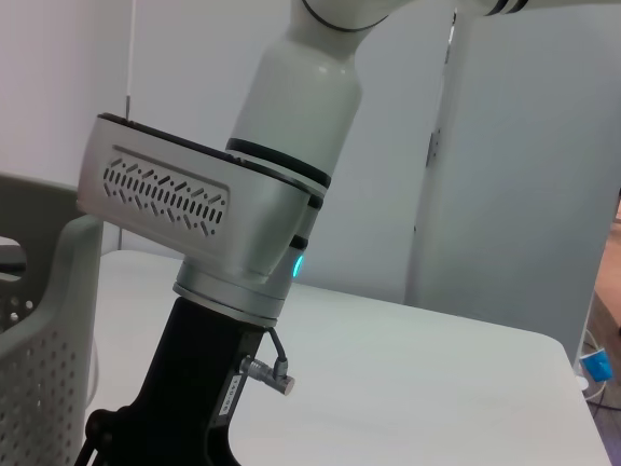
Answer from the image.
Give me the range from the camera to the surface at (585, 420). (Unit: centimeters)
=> 59.4 centimeters
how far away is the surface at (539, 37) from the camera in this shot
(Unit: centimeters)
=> 78.7 centimeters
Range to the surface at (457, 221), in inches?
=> 33.0 inches
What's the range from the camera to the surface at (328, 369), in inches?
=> 24.3 inches
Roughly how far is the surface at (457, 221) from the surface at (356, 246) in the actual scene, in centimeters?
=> 13.3 centimeters
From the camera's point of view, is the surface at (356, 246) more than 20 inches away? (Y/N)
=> Y
